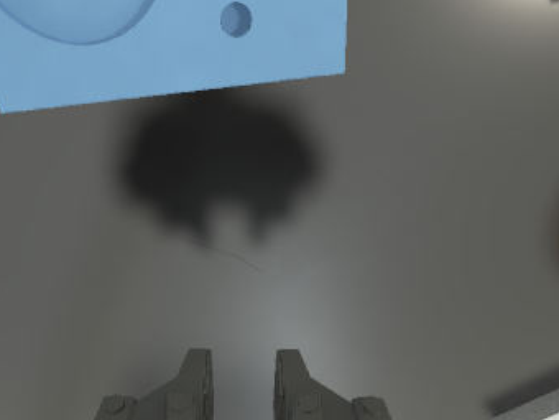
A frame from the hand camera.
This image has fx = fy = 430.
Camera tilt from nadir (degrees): 32 degrees
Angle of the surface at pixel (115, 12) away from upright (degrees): 90 degrees
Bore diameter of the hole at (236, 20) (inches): 0.3 inches
